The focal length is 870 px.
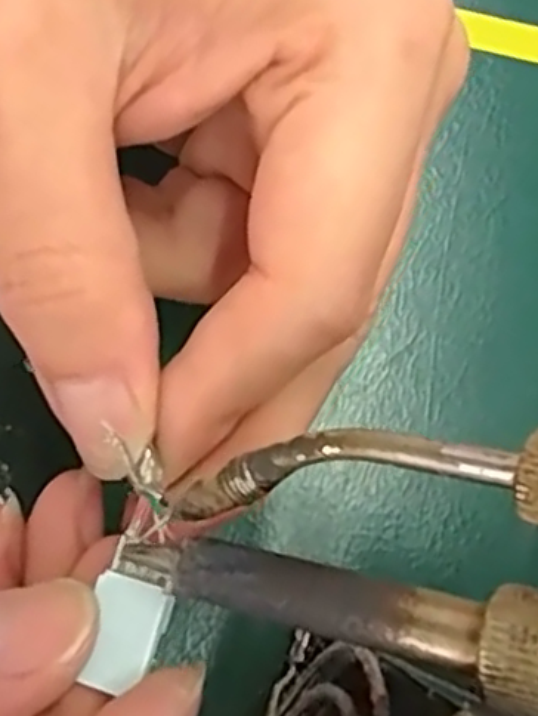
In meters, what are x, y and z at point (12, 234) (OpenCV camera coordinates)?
(-0.035, -0.017, 0.119)

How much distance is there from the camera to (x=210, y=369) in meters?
0.126

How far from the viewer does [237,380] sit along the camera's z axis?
0.125 meters

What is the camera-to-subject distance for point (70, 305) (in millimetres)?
120

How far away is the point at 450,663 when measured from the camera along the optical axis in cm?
9.5

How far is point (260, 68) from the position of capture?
4.68 inches

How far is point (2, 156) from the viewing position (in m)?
0.117

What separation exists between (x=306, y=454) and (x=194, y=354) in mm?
28

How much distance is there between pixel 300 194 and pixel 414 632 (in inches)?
2.22

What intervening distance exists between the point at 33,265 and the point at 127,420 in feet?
0.088

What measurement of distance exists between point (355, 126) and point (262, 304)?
27 millimetres

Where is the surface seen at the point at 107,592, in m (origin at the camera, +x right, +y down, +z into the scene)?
(-0.023, 0.034, 0.126)

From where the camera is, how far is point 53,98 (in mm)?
120

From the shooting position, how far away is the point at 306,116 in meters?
0.114

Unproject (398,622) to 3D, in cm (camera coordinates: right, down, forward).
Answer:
(1.5, 3.0, 9.9)

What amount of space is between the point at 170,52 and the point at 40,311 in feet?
0.136

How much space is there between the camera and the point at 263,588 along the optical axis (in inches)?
4.26
